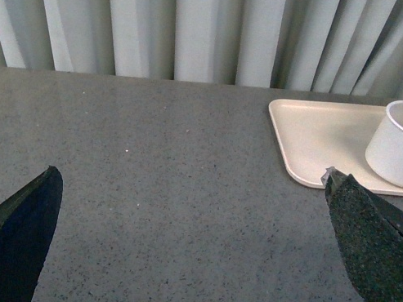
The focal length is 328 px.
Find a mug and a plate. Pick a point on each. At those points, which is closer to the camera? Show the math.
Mug: pixel (400, 147), depth: about 40.4 cm
Plate: pixel (317, 135), depth: about 53.3 cm
Comparison: 40.4 < 53.3
Answer: mug
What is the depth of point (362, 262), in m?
0.083
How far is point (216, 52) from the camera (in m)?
0.670
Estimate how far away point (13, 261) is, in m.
0.074
